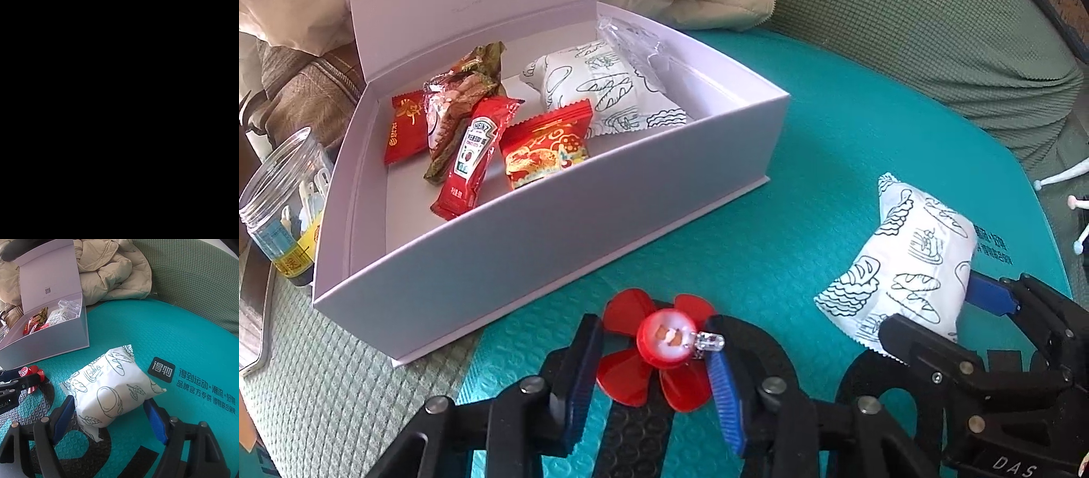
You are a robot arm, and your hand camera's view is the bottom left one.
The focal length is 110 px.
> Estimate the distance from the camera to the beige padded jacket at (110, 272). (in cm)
28.7
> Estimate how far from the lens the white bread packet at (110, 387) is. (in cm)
8.1
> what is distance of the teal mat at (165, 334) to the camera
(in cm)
22.1
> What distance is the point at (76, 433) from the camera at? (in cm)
10.2
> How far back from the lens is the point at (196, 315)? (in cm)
30.3
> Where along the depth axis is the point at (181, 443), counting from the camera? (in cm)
4.3
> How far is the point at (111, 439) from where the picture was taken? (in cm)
10.0
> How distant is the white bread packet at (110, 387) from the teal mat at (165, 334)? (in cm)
18.8
